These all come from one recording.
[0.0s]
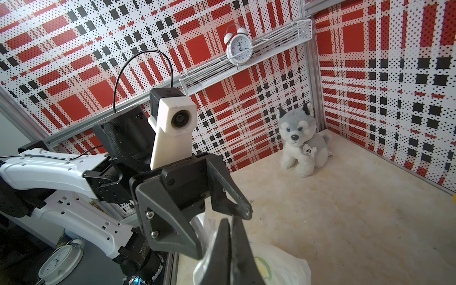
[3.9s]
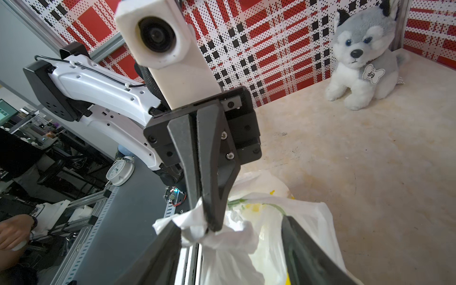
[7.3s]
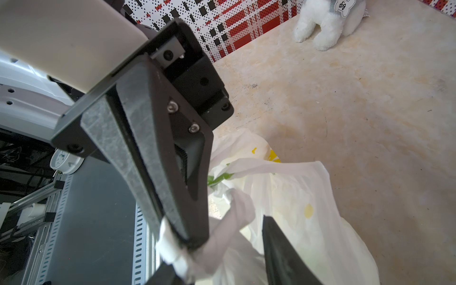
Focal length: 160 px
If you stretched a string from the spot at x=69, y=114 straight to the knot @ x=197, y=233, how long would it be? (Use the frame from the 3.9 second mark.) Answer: The spot at x=69, y=114 and the knot @ x=197, y=233 sit about 38.1 cm from each other.
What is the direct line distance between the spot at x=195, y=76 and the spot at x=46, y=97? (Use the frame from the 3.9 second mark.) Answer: The spot at x=46, y=97 lies at a distance from the spot at x=195, y=76 of about 34.2 cm.
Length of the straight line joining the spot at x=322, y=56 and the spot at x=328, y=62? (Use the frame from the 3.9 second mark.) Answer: Between the spot at x=322, y=56 and the spot at x=328, y=62, the distance is 4.0 cm.
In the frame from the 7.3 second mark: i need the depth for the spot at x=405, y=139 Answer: The distance from the camera to the spot at x=405, y=139 is 29.5 cm.
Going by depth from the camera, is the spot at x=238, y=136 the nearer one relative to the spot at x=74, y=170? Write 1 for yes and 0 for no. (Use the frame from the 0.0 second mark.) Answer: 0
